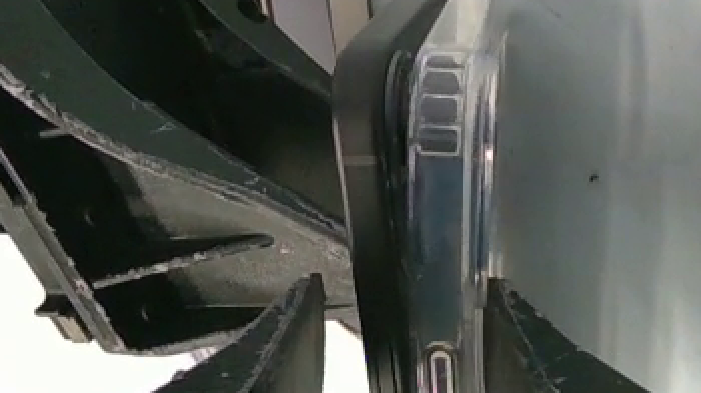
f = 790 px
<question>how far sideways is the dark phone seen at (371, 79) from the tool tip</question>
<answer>0.005 metres to the left or so.</answer>
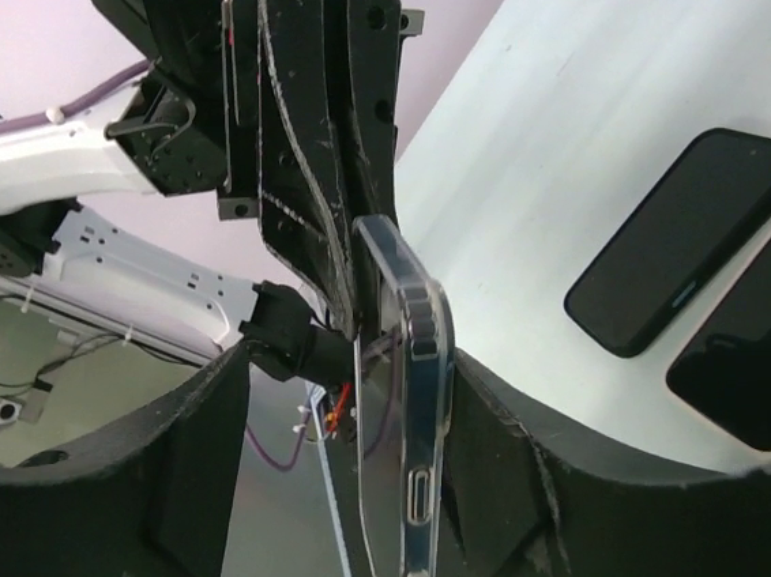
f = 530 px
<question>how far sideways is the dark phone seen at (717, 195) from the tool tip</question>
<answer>0.219 metres to the right or so.</answer>
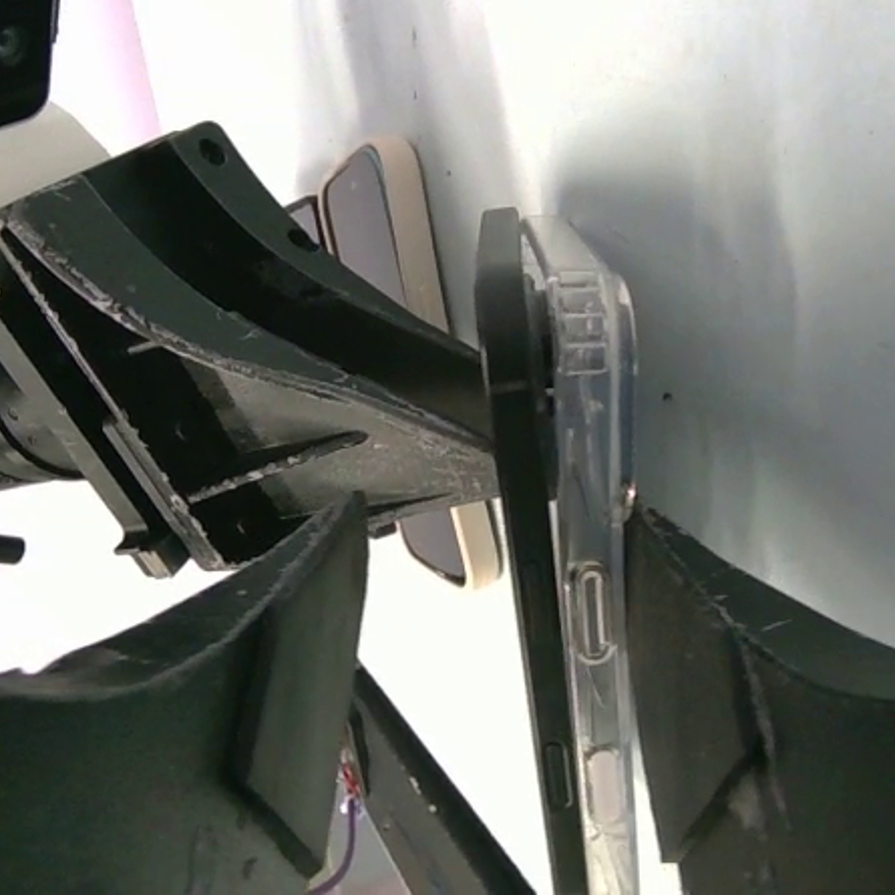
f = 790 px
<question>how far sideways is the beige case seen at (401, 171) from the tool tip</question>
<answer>0.028 metres to the left or so.</answer>
